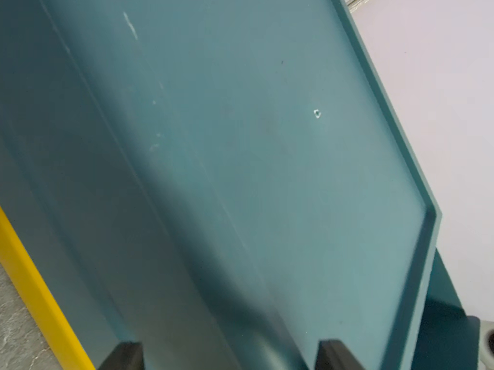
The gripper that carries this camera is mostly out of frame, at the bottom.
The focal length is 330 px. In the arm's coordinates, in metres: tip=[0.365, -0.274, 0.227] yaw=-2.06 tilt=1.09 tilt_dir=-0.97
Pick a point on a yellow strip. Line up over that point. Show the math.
Yellow strip: at (56, 327)
Going straight down, the gripper lands at: (223, 357)
Offset right in the picture ≈ 0.003 m
Offset up in the picture ≈ 0.011 m
Picture right, in the arm's axes = (cos(yaw), sin(yaw)) = (cos(-2.06), sin(-2.06)) = (-0.470, -0.883)
Picture up, in the arm's axes = (-sin(yaw), cos(yaw)) = (0.883, -0.470)
Move = offset right * picture right + offset up * picture up = 0.003 * (-0.470, -0.883) + 0.011 * (0.883, -0.470) = (0.008, -0.008) m
Target = tip + move = (0.365, -0.274) + (0.008, -0.008) = (0.373, -0.282) m
Length of the move = sqrt(0.008^2 + (-0.008)^2) = 0.011 m
Lined up already (within 0.02 m)? 0.011 < 0.02, so yes
